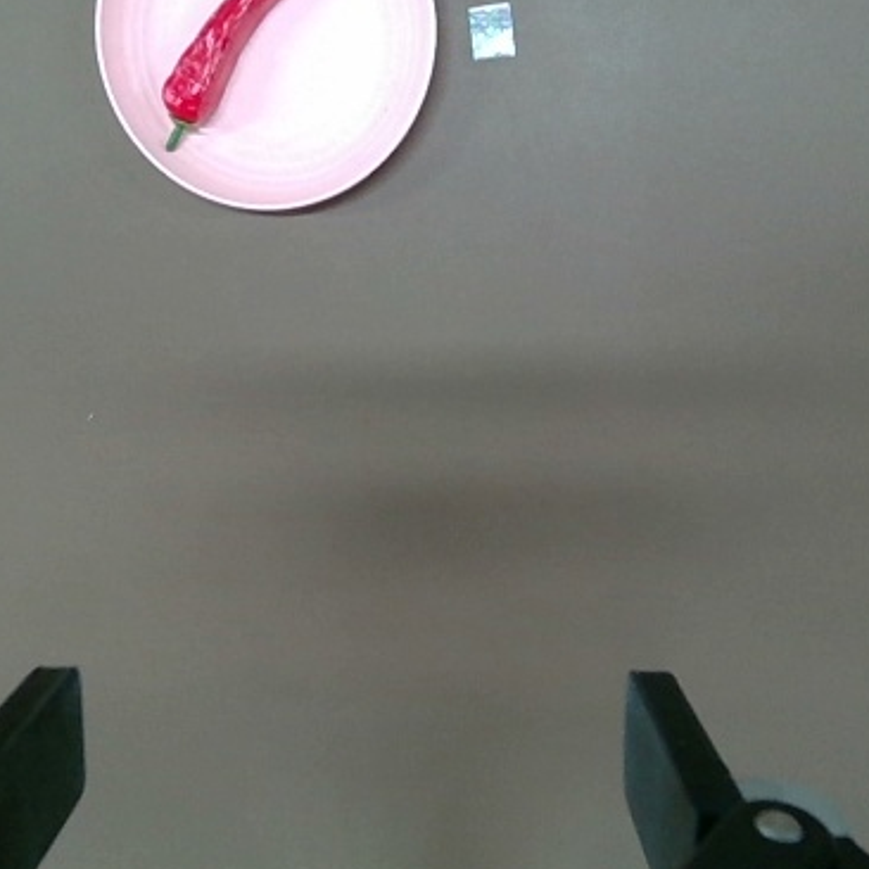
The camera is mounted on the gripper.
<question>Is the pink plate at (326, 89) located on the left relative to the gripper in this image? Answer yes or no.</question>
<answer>Yes</answer>
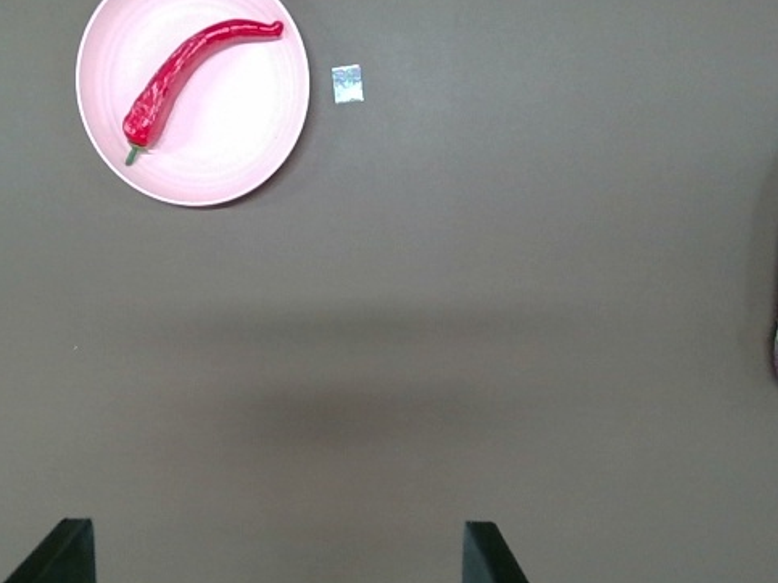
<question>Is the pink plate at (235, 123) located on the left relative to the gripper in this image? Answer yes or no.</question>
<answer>Yes</answer>
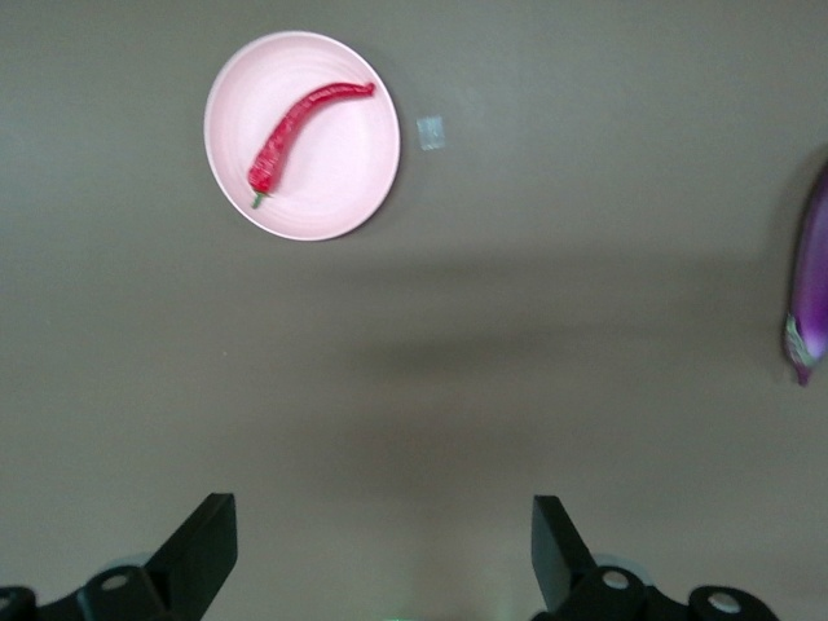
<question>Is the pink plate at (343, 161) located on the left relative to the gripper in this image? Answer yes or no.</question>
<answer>Yes</answer>
